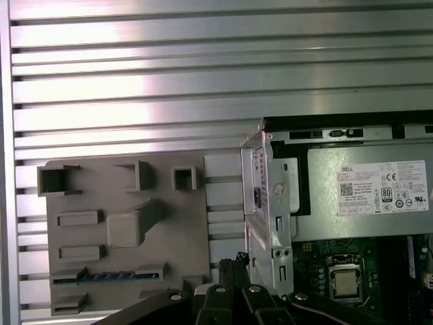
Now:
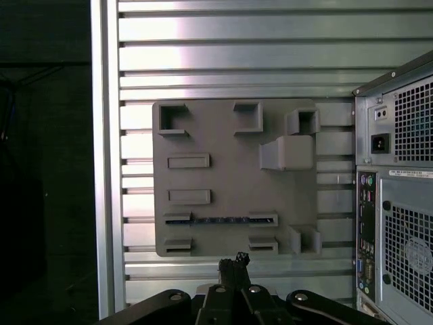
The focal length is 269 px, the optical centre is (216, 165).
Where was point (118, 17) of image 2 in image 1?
[13, 80]
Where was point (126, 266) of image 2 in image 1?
[23, 324]
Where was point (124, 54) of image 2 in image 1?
[19, 115]
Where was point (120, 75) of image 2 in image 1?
[15, 136]
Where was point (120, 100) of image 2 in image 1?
[15, 160]
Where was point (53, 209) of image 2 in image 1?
hidden
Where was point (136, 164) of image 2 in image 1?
[34, 221]
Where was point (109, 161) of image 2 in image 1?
[5, 220]
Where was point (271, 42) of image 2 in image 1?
[159, 98]
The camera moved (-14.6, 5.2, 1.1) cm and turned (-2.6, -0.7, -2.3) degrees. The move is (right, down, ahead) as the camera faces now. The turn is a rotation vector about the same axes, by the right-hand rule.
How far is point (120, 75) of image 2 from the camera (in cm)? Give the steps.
Match in image 1: (15, 136)
Lens distortion: small
With the camera's turn undone = (15, 136) rotated by (2.6, 0.7, 2.3) degrees = (20, 116)
Disparity in x = 20 − 120 = -100 px
Pixels from centre = 20 − 216 = -196 px
Depth = (focal length × move right − pixels from centre × move ahead) ÷ disparity = (269 × (-14.6) − (-196) × 1.1) ÷ (-100) = (-3927.4 − (-215.6)) ÷ (-100) = -3711.8 ÷ (-100) = 37.1 cm
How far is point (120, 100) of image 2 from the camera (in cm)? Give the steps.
Match in image 1: (15, 160)
Lens distortion: small
With the camera's turn undone = (15, 160) rotated by (2.6, 0.7, 2.3) degrees = (20, 140)
Disparity in x = 20 − 120 = -100 px
Pixels from centre = 20 − 216 = -196 px
Depth = (focal length × move right − pixels from centre × move ahead) ÷ disparity = (269 × (-14.6) − (-196) × 1.1) ÷ (-100) = (-3927.4 − (-215.6)) ÷ (-100) = -3711.8 ÷ (-100) = 37.1 cm
